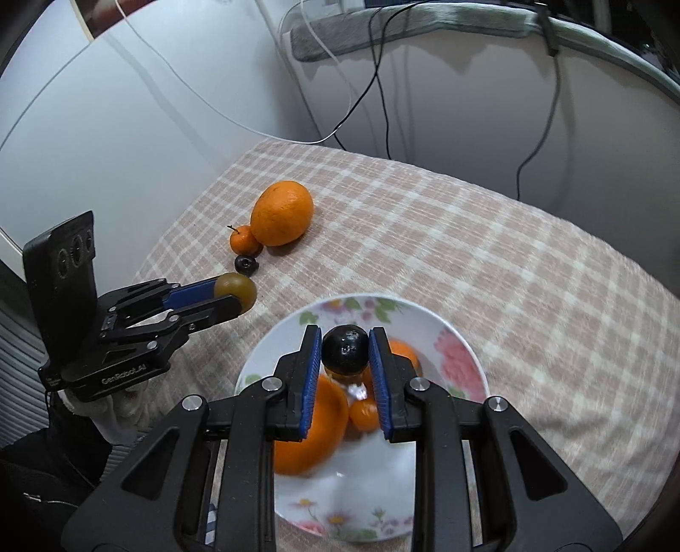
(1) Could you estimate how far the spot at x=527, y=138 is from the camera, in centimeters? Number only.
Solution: 27.3
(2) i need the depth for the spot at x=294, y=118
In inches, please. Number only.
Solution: 20.5
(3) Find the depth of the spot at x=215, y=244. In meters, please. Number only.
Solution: 0.329
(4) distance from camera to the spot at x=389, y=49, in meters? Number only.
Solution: 0.294
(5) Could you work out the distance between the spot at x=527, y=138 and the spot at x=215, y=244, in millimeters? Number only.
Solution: 472
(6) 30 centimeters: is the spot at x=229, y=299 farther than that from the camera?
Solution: no
